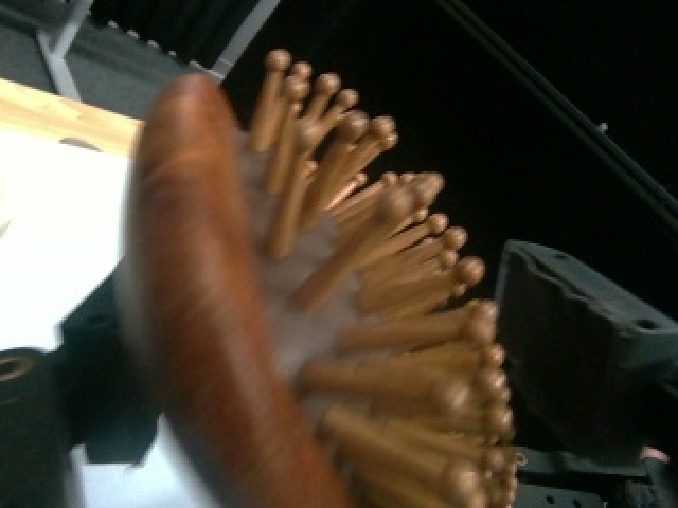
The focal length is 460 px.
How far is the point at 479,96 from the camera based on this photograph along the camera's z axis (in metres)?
1.127

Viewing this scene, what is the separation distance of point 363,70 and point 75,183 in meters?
1.089

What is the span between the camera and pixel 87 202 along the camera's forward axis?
32.4 centimetres

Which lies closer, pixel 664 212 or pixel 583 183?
pixel 664 212

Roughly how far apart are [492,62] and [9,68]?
4.536 ft

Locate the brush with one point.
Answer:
(278, 318)

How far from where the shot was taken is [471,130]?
113.5 cm

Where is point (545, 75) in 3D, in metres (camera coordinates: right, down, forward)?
(0.464, -0.405, 1.074)

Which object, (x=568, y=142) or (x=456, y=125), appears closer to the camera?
(x=568, y=142)

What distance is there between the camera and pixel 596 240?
3.264 ft

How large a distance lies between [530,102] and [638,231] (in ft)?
1.173

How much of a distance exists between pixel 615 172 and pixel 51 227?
102.6cm

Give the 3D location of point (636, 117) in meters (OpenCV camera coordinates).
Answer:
(0.605, -0.279, 0.983)

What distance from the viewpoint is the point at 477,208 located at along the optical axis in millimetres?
1119

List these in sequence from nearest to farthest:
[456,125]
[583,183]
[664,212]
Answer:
[664,212]
[583,183]
[456,125]

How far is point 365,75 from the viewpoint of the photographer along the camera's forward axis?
1.278 metres

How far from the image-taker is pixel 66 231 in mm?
292

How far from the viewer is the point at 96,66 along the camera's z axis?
1687 millimetres
